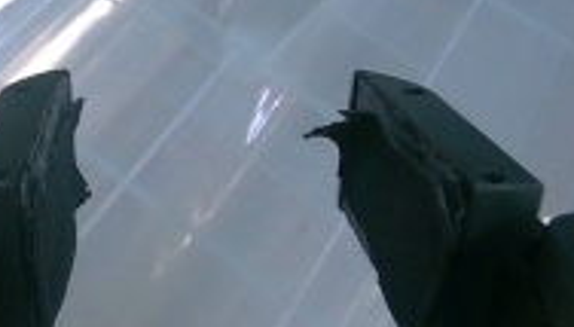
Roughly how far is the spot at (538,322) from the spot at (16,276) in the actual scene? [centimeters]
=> 6.1
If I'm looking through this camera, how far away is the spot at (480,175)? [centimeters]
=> 8.6
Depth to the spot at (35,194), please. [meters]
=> 0.079
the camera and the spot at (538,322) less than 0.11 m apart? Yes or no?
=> Yes.
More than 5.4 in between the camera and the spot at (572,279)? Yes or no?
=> No.
